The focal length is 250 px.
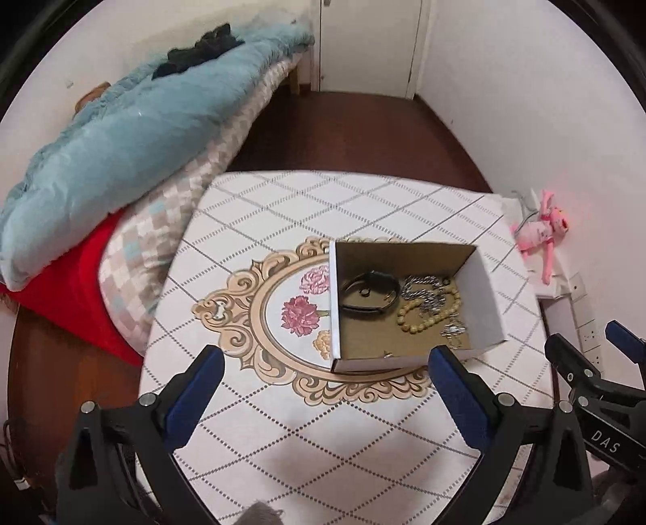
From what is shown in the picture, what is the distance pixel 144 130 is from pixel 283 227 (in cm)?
31.3

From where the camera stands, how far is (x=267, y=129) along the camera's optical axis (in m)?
1.319

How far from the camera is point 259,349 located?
0.837ft

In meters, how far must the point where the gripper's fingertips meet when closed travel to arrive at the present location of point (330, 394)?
0.136

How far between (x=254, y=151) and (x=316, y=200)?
3.456 ft

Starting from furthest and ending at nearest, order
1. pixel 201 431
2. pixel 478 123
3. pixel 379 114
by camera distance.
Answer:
pixel 379 114 > pixel 478 123 > pixel 201 431

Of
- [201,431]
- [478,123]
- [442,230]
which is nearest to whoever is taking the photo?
[201,431]

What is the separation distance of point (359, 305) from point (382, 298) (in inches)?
1.20

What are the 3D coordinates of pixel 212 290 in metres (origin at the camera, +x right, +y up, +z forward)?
(-0.143, -0.020, 0.289)

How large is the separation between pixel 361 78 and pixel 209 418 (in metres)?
2.370

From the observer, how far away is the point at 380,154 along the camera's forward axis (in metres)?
1.206

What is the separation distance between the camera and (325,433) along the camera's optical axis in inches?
8.35

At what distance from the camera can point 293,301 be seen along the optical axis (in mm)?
287

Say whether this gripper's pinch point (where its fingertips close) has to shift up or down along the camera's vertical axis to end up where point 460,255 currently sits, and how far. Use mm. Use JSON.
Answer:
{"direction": "up", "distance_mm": 58}

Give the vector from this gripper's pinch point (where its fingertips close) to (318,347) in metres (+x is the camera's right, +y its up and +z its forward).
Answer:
(-0.007, -0.045, 0.129)

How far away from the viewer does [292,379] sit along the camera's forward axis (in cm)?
24.1

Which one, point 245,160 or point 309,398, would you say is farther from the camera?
point 245,160

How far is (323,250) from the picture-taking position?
324 mm

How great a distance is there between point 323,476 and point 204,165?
1.806 ft

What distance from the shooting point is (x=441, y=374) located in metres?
0.094

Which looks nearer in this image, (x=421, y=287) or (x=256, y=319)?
(x=256, y=319)

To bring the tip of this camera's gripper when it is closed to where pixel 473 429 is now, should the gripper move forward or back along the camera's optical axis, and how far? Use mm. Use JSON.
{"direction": "back", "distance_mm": 68}

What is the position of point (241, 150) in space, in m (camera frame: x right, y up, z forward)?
(-0.470, 0.689, 1.194)

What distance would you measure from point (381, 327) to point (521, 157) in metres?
1.052

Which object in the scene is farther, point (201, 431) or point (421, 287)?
point (421, 287)

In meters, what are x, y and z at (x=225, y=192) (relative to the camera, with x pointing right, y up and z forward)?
(-0.170, 0.139, 0.381)

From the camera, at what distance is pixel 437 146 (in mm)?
1316
